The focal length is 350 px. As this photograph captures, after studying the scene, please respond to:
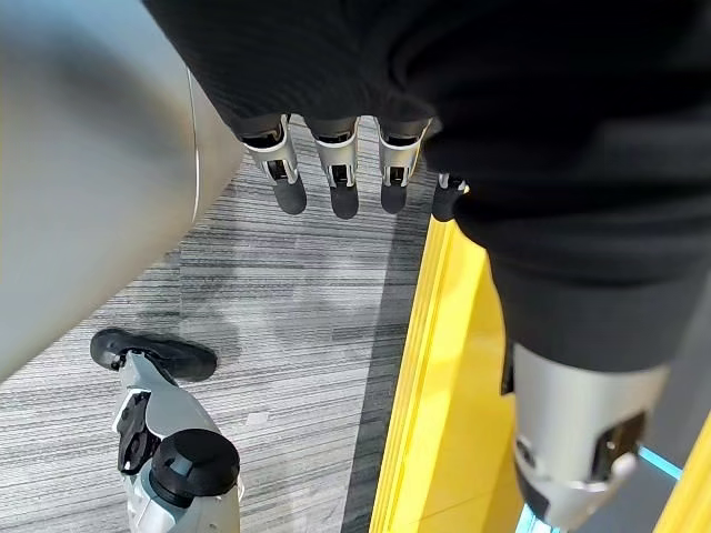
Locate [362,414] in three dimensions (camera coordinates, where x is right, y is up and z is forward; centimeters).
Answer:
(-0.1, -30.5, 82.6)

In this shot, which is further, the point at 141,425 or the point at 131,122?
the point at 141,425

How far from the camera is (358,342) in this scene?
77.0cm

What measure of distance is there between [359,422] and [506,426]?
32.7cm

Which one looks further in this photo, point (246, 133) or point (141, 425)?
point (141, 425)

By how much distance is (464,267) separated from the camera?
22.99 inches

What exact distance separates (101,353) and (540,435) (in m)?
0.614

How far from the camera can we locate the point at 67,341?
1.704 ft

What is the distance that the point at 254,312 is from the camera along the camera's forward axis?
641 mm

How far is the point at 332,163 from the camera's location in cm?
15.5

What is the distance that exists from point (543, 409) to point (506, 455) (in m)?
0.851

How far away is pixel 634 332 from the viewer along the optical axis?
53 millimetres

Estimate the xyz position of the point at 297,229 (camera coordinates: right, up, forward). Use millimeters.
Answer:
(-122, 106, 641)

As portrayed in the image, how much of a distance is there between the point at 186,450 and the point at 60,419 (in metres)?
0.424

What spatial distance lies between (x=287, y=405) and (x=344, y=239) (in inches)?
14.35

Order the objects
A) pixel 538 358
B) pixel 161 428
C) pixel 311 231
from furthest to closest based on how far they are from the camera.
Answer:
pixel 311 231, pixel 161 428, pixel 538 358

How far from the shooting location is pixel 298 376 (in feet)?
2.359

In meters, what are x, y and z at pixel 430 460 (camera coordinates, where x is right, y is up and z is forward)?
(0.128, -0.332, 0.665)

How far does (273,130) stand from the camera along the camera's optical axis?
11.7cm

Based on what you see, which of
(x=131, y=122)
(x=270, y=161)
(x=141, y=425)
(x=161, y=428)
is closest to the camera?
(x=270, y=161)

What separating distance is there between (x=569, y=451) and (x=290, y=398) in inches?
28.05

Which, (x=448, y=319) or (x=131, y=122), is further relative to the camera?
(x=448, y=319)

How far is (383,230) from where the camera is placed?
0.728m
